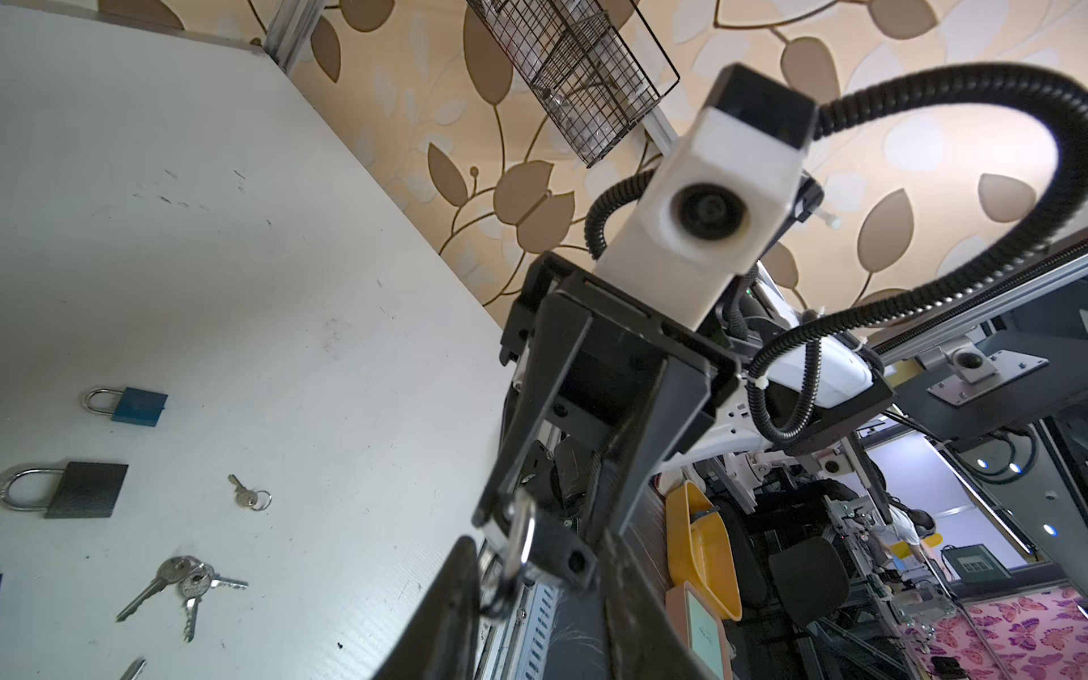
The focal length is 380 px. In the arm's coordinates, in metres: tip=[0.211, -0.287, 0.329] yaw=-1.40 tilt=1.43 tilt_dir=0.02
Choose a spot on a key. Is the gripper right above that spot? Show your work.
Key: pixel (175, 568)
Where the gripper would land: (532, 562)
Offset right in the picture ≈ -0.052 m
Offset up in the picture ≈ 0.077 m
Picture right, in the arm's axes = (cos(yaw), sin(yaw)) = (cos(-1.40), sin(-1.40)) = (0.170, -0.985)
Picture up, in the arm's axes = (-sin(yaw), cos(yaw)) = (0.985, 0.170)
Move = offset right * picture right + offset up * picture up = -0.052 * (0.170, -0.985) + 0.077 * (0.985, 0.170) = (0.067, 0.064) m
New position = tip + move = (0.211, -0.287) + (0.067, 0.064) = (0.278, -0.223) m
Distance to move = sqrt(0.067^2 + 0.064^2) = 0.093 m
Lined up (within 0.02 m)? 0.093 >= 0.02, so no
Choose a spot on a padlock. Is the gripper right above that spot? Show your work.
Padlock: pixel (137, 409)
Where the gripper would land: (532, 562)
Offset right in the picture ≈ -0.131 m
Offset up in the picture ≈ 0.156 m
Picture right, in the arm's axes = (cos(yaw), sin(yaw)) = (cos(-1.40), sin(-1.40)) = (0.170, -0.985)
Picture up, in the arm's axes = (-sin(yaw), cos(yaw)) = (0.985, 0.170)
Move = offset right * picture right + offset up * picture up = -0.131 * (0.170, -0.985) + 0.156 * (0.985, 0.170) = (0.131, 0.156) m
New position = tip + move = (0.211, -0.287) + (0.131, 0.156) = (0.342, -0.131) m
Distance to move = sqrt(0.131^2 + 0.156^2) = 0.204 m
Lined up (within 0.02 m)? 0.204 >= 0.02, so no
